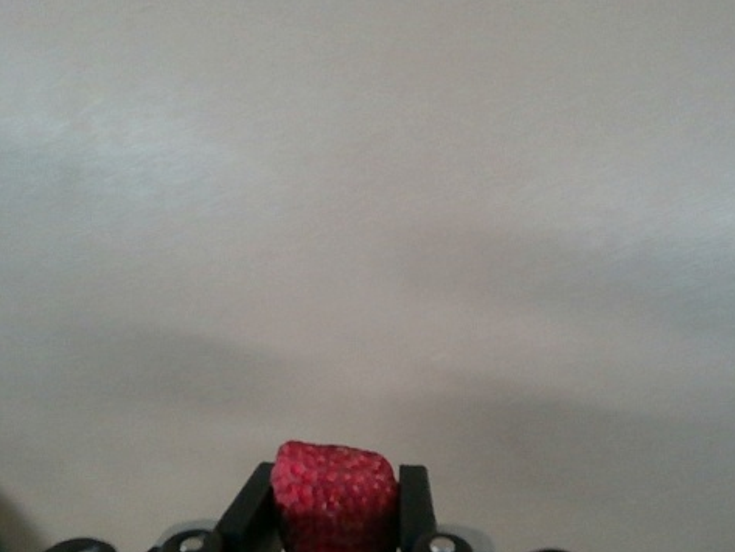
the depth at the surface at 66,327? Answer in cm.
around 26.8 centimeters
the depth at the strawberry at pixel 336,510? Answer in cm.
around 12.6 centimeters
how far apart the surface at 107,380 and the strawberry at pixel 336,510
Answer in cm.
around 18.1 centimeters
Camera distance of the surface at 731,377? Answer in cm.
around 25.4 centimeters
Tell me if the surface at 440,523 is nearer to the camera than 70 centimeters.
yep
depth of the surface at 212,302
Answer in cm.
around 26.3 centimeters
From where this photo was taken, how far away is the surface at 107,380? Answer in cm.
around 26.9 centimeters
